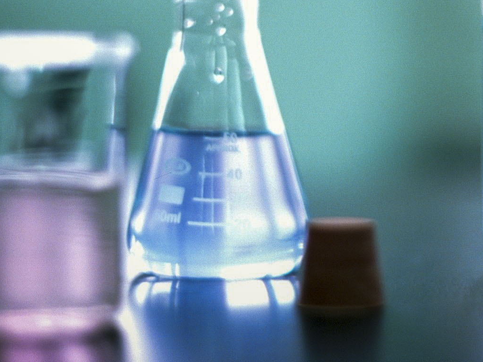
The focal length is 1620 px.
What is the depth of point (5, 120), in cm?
34.9
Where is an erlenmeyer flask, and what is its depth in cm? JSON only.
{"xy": [215, 133], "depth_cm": 41.2}
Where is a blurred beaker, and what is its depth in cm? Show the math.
Location: (22, 179)
Edge pixels: (16, 35), (31, 334)
Apparent span = √((31 − 16)² + (334 − 35)²) = 299 px
Real span ≈ 6.5 cm
Distance from the camera = focal length × real span / apparent span = 1620 × 6.5 / 299 = 35.2 cm
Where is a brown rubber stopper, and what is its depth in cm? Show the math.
Location: (340, 267)
Edge pixels: (339, 313), (341, 218)
Apparent span = √((341 − 339)² + (313 − 218)²) = 95 px
Real span ≈ 2.3 cm
Distance from the camera = focal length × real span / apparent span = 1620 × 2.3 / 95 = 39.2 cm
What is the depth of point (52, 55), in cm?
35.3
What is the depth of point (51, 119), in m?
0.35
